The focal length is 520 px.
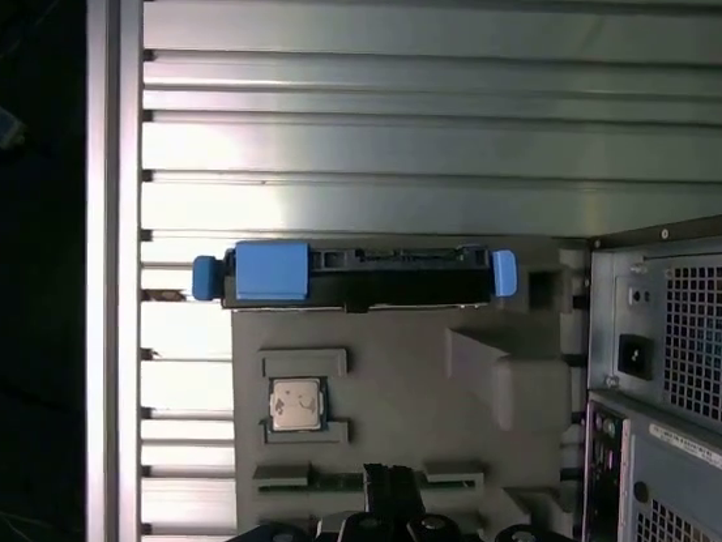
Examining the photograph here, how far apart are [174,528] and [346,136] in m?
0.29

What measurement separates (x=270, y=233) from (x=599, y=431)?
24.8 cm

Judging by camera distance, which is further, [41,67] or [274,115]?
[41,67]

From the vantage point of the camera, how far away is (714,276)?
0.821 feet

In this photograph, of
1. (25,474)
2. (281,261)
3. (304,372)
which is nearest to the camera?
(281,261)

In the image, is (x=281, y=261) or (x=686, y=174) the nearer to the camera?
(x=281, y=261)

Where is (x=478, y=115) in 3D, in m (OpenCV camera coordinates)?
(0.079, -0.104, 0.353)

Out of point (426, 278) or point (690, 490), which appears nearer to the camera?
point (426, 278)

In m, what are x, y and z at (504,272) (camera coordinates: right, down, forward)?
(0.051, 0.001, 0.183)

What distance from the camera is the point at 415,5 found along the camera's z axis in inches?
13.87

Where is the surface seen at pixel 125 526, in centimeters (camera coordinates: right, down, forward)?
(-16.0, 17.4, 34.0)

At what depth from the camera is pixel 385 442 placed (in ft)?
1.11

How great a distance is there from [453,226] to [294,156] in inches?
4.60

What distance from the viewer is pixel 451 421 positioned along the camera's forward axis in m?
0.34

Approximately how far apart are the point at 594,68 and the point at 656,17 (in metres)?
0.06

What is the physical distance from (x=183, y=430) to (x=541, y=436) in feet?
0.79

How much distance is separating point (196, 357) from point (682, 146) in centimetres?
36.1

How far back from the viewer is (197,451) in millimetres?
343

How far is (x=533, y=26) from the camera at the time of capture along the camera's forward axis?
1.164 feet

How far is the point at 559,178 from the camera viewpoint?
1.165 feet

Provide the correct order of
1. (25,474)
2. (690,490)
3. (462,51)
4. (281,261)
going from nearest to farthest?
(281,261) → (690,490) → (462,51) → (25,474)

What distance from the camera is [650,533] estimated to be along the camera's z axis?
0.27 meters

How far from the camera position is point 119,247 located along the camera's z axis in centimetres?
34.2
